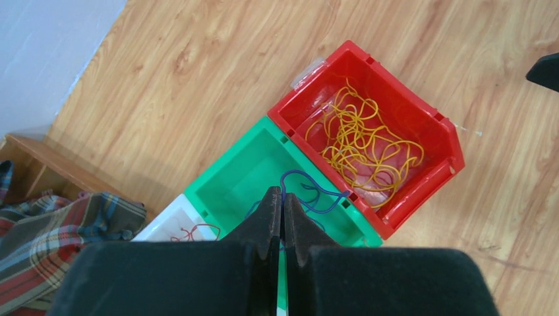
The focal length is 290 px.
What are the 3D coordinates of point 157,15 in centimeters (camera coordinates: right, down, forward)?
(-20.2, -23.1, 44.7)

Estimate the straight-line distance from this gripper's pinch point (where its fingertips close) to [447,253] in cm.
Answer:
11.7

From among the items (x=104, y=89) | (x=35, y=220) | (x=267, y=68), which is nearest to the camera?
(x=35, y=220)

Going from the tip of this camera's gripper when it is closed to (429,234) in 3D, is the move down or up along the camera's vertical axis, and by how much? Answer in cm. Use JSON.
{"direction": "down", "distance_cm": 6.5}

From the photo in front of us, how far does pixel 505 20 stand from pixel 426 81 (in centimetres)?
12.5

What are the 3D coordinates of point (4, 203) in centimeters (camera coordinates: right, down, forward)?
(-35.9, 5.4, 36.1)

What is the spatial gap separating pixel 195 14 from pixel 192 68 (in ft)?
0.297

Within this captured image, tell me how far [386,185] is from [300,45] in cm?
22.2

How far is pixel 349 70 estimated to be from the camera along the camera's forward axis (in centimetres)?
32.4

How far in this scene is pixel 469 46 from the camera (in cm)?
35.4

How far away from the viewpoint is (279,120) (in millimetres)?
296

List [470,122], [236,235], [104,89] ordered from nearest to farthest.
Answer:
[236,235], [470,122], [104,89]

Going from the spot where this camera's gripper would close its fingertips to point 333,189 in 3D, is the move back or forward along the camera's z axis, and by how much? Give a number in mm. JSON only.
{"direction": "forward", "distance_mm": 125}

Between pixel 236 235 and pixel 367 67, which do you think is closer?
pixel 236 235

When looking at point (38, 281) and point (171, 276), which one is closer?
point (171, 276)

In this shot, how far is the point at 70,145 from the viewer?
43.1 centimetres

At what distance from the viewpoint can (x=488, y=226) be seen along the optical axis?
1.034 feet

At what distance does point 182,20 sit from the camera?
1.432 feet

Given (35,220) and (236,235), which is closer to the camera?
(236,235)

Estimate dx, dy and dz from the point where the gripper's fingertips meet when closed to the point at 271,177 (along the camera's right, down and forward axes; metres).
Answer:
(-0.016, 0.003, 0.214)

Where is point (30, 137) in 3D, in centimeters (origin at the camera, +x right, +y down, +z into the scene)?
(-38.5, -3.5, 42.6)

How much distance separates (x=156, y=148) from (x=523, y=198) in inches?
18.20

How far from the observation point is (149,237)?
11.91 inches

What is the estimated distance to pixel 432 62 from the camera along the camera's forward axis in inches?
14.13

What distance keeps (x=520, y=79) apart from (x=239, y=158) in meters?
0.346

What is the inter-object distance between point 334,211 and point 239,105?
19.1 cm

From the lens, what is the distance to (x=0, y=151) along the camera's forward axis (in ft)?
1.280
